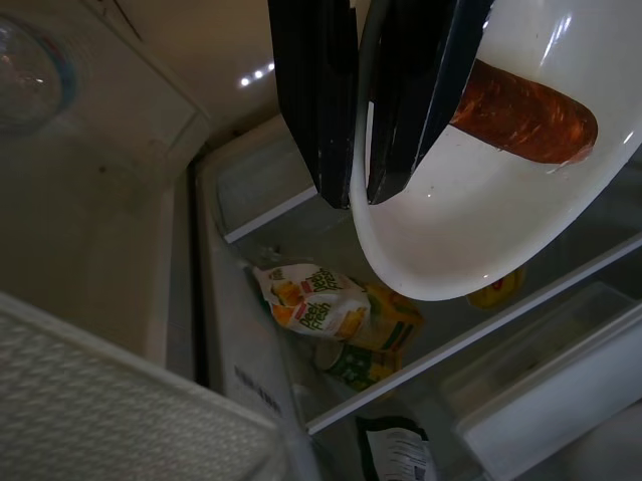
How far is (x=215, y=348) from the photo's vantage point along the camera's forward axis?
8.63 inches

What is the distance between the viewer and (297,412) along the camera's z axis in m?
0.267

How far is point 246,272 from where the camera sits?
34.0 cm

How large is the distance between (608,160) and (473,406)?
169mm

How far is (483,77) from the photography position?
0.374ft

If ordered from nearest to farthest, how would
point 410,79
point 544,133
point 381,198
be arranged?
point 410,79 → point 381,198 → point 544,133

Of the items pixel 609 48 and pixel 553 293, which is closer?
pixel 609 48

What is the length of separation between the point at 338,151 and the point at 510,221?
10.1 cm

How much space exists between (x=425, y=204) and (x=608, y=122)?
71 millimetres

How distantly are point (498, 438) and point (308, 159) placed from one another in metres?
0.253

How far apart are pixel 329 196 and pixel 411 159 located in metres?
0.020

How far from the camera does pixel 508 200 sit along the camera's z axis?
0.513 feet

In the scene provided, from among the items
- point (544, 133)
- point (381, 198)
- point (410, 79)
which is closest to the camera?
point (410, 79)

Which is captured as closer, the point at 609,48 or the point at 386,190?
the point at 386,190

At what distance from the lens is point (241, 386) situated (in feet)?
0.706

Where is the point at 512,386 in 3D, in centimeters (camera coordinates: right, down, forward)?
(11.9, 9.0, 24.2)

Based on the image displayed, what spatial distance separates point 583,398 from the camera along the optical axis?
26.2 centimetres

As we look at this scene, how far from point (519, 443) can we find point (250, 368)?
0.189 metres

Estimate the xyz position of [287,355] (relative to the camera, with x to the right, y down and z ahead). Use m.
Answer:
(-0.027, 0.094, 0.321)

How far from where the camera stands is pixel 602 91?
145 mm

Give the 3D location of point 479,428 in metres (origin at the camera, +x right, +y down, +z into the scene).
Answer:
(0.097, 0.115, 0.240)

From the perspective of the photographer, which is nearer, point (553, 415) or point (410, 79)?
point (410, 79)

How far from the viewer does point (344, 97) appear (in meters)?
0.068
